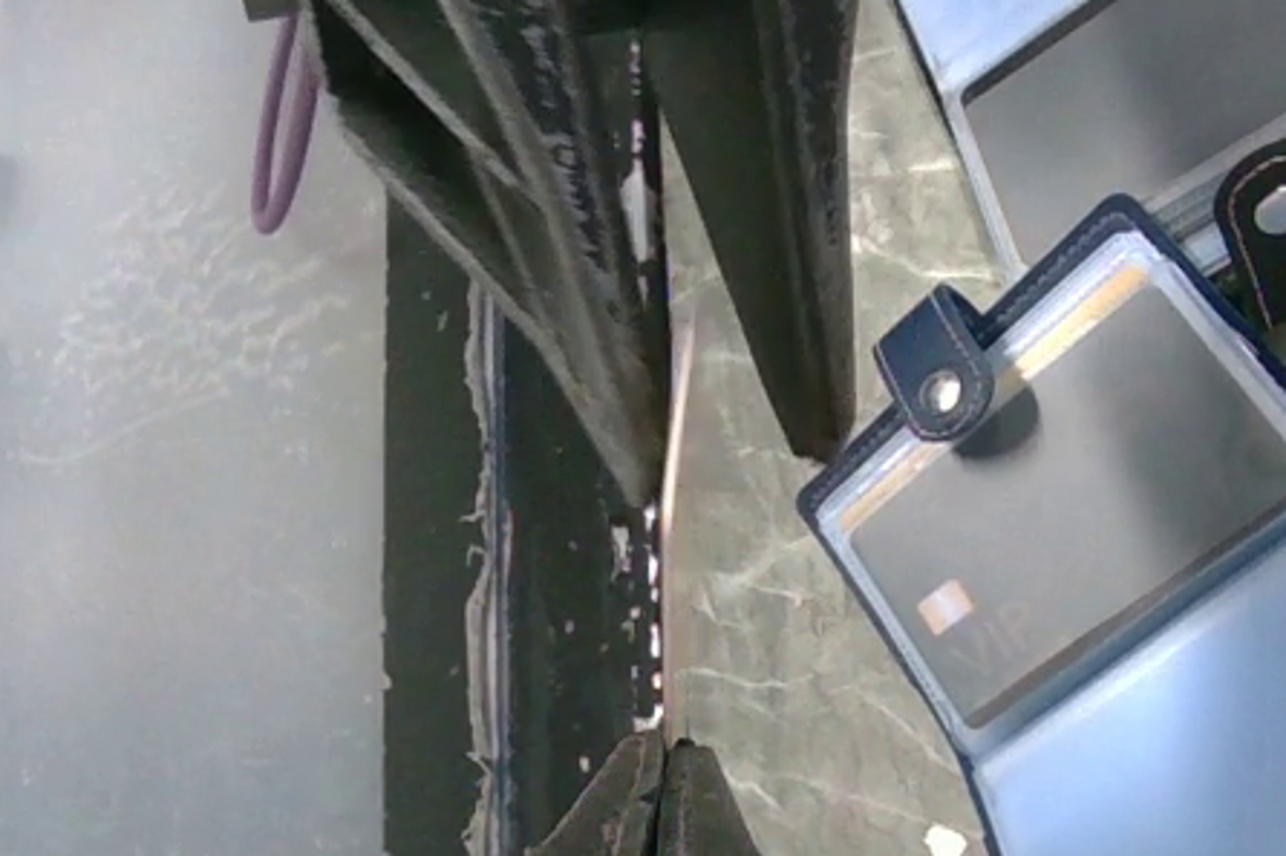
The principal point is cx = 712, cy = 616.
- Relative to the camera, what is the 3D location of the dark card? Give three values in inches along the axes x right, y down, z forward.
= [3.1, -0.6, 10.1]
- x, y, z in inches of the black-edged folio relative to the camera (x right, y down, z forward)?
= [4.2, -4.7, 10.2]
